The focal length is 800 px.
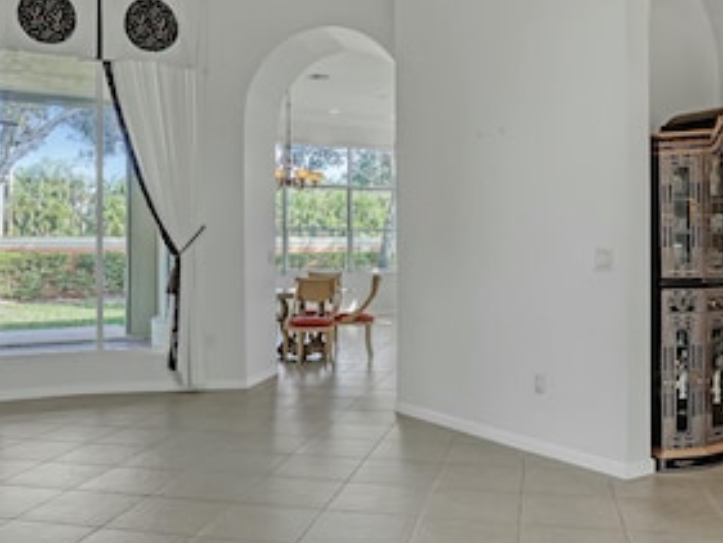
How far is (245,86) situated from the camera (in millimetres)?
6880

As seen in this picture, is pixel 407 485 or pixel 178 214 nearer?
pixel 407 485

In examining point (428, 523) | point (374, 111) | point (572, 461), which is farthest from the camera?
point (374, 111)

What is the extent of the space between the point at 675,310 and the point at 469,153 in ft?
5.31

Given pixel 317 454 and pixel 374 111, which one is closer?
pixel 317 454

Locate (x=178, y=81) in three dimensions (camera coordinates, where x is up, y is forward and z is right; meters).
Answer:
(1.63, 6.74, -1.56)

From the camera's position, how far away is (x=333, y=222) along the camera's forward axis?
13.7 m

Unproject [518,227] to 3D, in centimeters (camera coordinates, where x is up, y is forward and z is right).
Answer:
(27, 484, 94)

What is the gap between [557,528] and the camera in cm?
356

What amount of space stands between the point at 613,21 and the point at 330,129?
959 cm

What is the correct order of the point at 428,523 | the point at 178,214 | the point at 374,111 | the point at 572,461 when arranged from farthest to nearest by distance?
the point at 374,111, the point at 178,214, the point at 572,461, the point at 428,523

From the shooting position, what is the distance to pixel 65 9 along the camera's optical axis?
6.39 metres

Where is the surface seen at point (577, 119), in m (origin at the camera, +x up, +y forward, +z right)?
(0.85, 4.43, 1.20)

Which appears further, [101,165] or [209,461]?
[101,165]

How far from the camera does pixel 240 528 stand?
11.8 feet

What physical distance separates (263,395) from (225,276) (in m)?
1.08

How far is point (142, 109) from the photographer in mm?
6627

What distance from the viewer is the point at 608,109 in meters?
4.25

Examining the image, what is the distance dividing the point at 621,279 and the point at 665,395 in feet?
2.37

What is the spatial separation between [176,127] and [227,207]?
2.64ft

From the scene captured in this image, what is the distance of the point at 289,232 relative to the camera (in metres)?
13.1

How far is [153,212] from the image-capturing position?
265 inches

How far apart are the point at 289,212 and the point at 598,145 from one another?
914 centimetres
